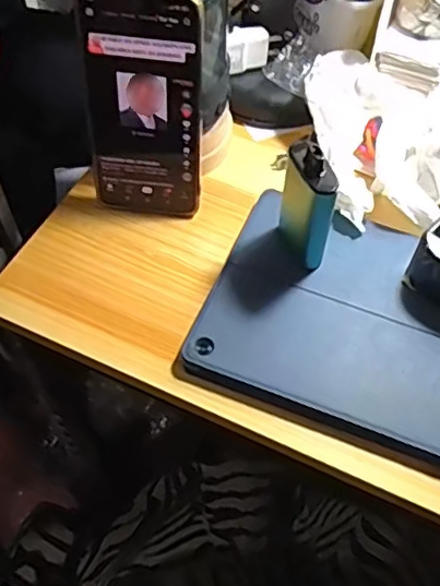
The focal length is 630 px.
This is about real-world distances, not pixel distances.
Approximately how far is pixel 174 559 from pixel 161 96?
1.181ft

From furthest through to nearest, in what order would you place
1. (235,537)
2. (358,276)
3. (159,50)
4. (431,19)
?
1. (235,537)
2. (431,19)
3. (358,276)
4. (159,50)

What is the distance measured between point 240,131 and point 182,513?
1.083 feet

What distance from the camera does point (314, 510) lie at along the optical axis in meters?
0.65

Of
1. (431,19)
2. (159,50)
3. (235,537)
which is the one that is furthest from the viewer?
(235,537)

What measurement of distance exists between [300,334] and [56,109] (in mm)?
337

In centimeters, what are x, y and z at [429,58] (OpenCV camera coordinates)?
(17.2, -19.3, 49.9)

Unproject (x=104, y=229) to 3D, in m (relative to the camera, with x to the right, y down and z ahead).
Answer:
(-0.086, -0.048, 0.478)

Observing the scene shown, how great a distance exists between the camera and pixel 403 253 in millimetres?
452

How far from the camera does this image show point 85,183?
492mm

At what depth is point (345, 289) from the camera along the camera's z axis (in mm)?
440

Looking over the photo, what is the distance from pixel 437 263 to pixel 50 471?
0.66m

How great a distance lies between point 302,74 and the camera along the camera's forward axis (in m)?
0.50

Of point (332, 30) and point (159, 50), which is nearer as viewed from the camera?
point (159, 50)

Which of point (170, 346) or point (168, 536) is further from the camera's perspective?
point (168, 536)

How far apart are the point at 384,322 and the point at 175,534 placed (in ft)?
0.85

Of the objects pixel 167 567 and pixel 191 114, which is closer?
pixel 191 114

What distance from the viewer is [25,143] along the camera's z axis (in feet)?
1.90

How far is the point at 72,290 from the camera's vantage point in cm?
44.3

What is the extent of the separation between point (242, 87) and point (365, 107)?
4.17 inches

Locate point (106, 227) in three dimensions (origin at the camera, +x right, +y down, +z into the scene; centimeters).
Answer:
(-8.4, -5.0, 47.9)

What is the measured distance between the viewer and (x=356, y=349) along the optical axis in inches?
16.32

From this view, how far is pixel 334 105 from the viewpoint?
498 millimetres
